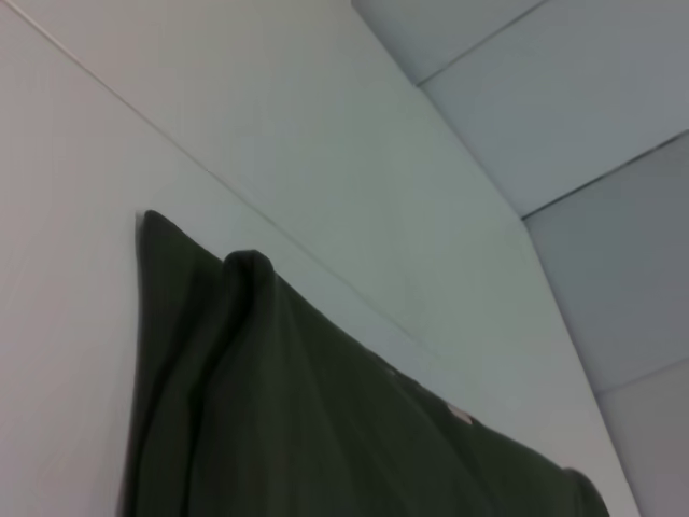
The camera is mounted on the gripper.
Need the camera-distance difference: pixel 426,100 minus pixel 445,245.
310 mm
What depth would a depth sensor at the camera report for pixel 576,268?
1110 mm
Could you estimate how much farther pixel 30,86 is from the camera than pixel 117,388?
40 mm
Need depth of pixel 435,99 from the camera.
1027 mm
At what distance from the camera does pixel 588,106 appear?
1052 mm
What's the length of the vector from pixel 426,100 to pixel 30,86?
807 mm
